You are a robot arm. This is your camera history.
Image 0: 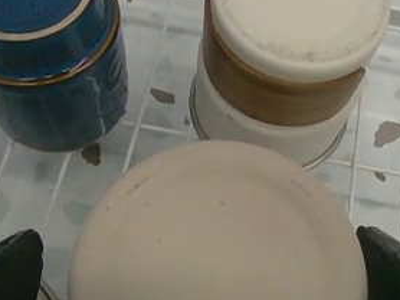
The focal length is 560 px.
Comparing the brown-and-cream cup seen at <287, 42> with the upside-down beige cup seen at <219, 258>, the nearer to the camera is the upside-down beige cup.
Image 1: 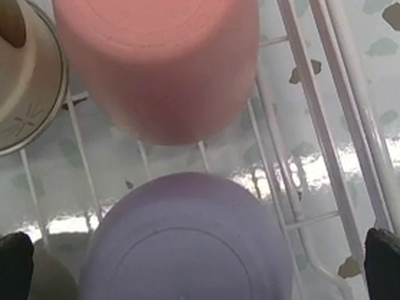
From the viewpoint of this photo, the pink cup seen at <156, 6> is 6.0 inches away.
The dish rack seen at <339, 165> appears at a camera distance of 11.5 inches.
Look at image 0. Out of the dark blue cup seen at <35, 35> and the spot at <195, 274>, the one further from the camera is the dark blue cup seen at <35, 35>.
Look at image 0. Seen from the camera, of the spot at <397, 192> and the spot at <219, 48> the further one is the spot at <397, 192>.
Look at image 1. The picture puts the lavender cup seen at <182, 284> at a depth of 5.6 inches.
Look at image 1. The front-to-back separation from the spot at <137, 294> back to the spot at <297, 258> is 5.9 inches.
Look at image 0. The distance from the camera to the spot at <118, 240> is 4.4 inches.
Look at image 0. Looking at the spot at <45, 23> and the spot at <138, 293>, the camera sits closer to the spot at <138, 293>.
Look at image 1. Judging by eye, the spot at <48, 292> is 8.4 inches from the camera.
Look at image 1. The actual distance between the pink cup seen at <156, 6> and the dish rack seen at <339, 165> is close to 6.8 inches.
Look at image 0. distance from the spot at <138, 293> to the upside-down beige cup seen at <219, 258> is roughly 0.7 inches
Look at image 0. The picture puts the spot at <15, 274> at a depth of 5.2 inches.
